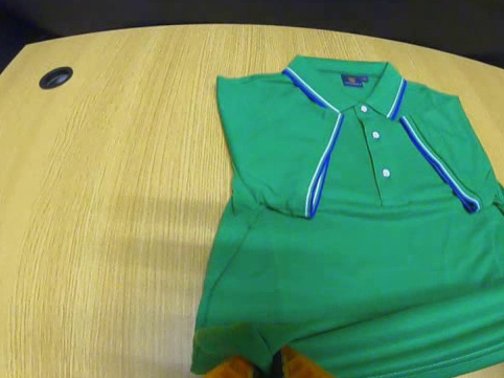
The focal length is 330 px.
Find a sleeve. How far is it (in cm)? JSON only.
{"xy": [280, 132], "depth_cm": 35.2}
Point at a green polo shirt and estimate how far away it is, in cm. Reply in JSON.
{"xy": [373, 252], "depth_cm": 29.0}
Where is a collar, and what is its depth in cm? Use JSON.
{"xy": [313, 72], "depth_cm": 40.6}
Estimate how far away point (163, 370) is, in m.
0.228
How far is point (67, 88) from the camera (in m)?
0.367
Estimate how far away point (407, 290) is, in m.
0.273
